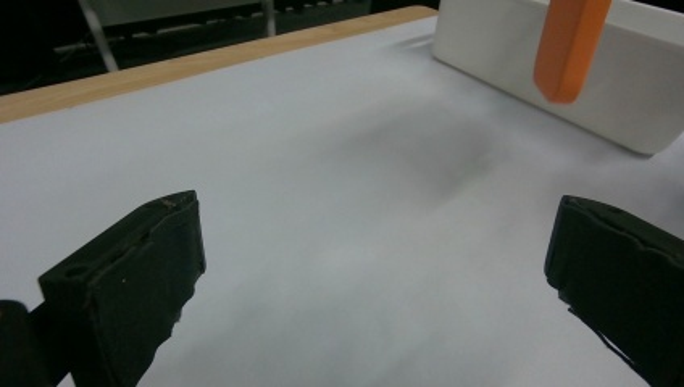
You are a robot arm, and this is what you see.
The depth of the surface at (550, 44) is 7.8 inches.
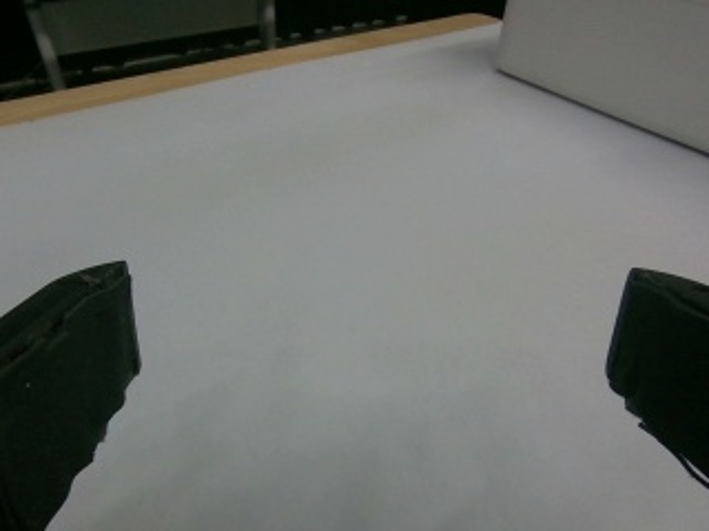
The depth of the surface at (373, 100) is 15.7 inches.
